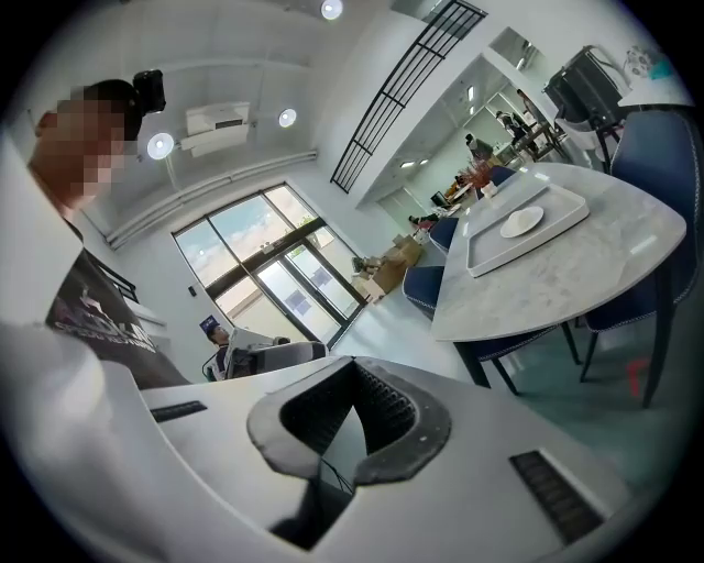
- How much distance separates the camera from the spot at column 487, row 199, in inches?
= 32.2
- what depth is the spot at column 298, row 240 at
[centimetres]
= 403.2
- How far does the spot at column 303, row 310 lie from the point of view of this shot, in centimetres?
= 350.4
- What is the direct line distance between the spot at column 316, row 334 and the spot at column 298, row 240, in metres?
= 2.329
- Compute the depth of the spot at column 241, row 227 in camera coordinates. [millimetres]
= 3493
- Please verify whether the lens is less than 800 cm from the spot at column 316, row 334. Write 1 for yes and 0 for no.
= 1
